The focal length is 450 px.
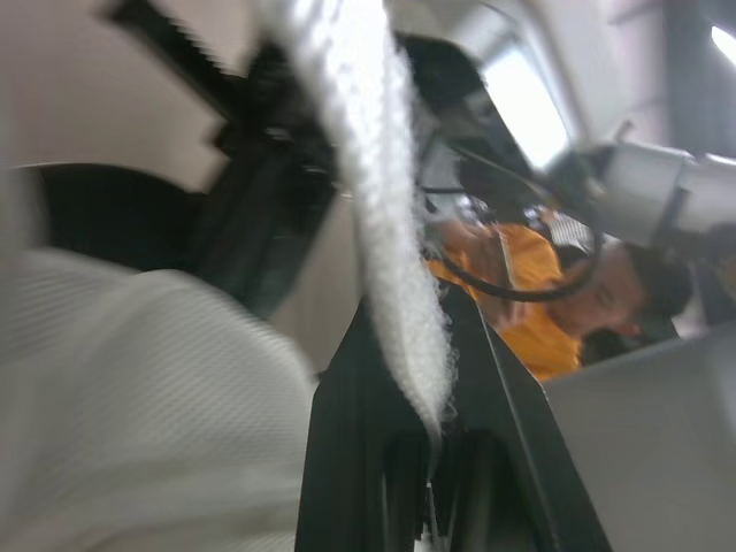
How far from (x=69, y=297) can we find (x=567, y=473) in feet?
0.278

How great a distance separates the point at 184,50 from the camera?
0.126 m

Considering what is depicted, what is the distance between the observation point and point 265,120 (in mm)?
127

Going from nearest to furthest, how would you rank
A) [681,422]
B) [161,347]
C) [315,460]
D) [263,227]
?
[315,460], [161,347], [263,227], [681,422]

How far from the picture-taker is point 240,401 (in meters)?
0.087

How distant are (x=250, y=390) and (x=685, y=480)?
25.1 cm

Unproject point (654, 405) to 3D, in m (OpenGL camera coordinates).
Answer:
(0.160, -0.074, -0.251)

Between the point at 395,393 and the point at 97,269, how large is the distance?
62 mm

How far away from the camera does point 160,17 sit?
0.404 feet

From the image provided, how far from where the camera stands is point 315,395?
0.063 metres

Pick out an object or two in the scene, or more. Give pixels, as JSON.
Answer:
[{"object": "white strap", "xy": [386, 196]}]

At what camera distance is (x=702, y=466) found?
230mm

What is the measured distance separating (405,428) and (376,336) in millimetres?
15

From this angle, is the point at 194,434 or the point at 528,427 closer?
the point at 528,427

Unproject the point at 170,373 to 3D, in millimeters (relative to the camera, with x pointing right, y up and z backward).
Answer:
(-36, -18, -81)

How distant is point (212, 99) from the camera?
0.132 metres

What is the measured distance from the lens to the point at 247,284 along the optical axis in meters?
0.116

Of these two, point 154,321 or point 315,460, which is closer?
point 315,460
